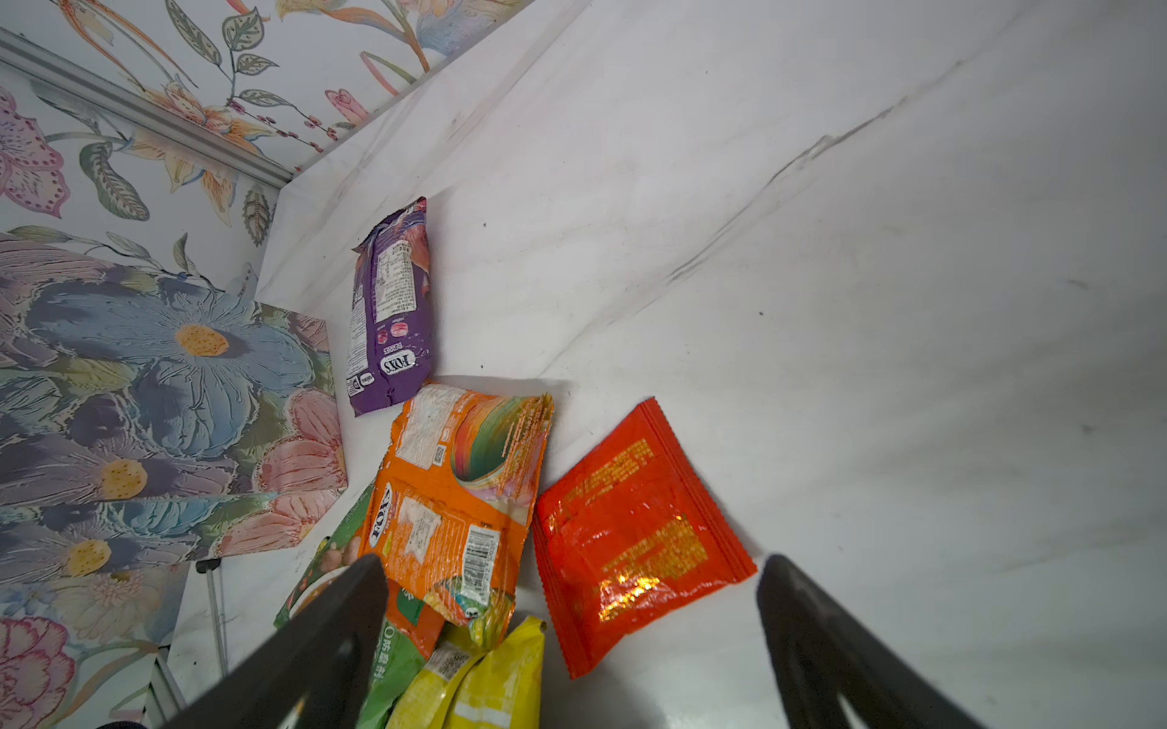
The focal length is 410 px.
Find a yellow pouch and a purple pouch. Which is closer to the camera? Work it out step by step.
Yellow pouch: pixel (496, 700), depth ≈ 17.6 cm
Purple pouch: pixel (391, 322), depth ≈ 33.8 cm
Compare the depths: 17.6 < 33.8
Answer: yellow pouch
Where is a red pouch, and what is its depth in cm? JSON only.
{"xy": [638, 548], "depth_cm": 18.9}
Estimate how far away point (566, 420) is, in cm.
24.9
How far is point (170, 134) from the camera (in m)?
0.637
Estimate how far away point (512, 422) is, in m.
0.240
